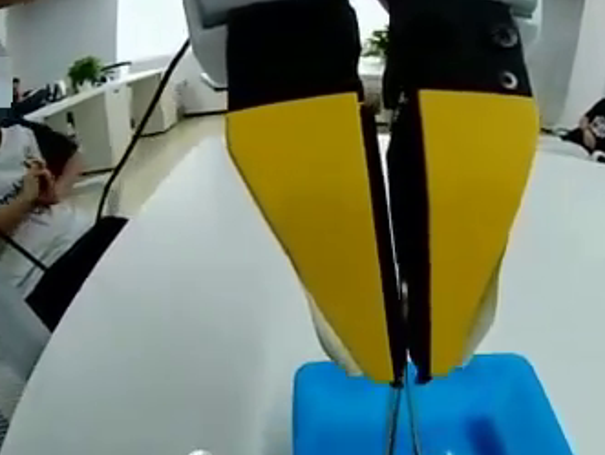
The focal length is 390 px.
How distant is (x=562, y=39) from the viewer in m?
3.372

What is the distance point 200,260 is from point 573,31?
190.64 inches

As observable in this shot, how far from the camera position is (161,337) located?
0.274 m

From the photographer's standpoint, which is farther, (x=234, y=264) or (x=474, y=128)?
(x=234, y=264)

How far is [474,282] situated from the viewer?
57mm

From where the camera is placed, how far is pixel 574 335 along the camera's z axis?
0.800 ft

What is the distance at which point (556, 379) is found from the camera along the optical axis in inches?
8.19

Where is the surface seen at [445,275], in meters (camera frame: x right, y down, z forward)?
(0.022, 0.007, 0.058)

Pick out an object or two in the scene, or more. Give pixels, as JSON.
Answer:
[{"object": "tweezers", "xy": [401, 430]}]

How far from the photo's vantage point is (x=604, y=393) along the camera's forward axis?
189 mm

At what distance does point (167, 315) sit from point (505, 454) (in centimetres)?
26.2

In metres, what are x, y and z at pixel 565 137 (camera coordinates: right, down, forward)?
(1.495, -0.610, 1.875)

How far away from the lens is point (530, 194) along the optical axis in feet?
1.642

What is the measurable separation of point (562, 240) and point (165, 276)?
1.413ft

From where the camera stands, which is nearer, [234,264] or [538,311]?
[538,311]

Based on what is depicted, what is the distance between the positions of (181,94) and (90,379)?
471.7 centimetres

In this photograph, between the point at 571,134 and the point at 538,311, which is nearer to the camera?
the point at 538,311

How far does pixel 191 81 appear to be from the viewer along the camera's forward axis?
4.325 meters
